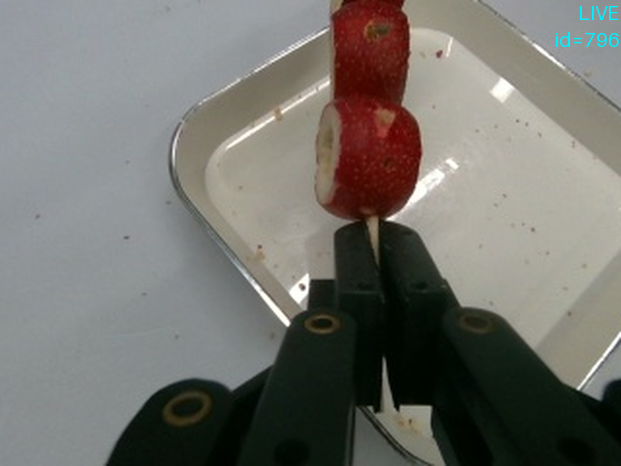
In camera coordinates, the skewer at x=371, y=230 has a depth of 10cm.
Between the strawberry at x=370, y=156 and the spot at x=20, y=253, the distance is 13cm.
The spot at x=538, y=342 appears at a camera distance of 14cm.
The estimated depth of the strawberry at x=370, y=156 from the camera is 9cm.
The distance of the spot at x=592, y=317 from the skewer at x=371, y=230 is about 10cm.
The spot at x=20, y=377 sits 13cm from the camera.
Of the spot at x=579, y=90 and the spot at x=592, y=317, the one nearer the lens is the spot at x=592, y=317.
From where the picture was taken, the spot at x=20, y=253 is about 14cm away.
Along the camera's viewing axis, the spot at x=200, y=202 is 14cm out.
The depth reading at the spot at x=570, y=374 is 13cm.
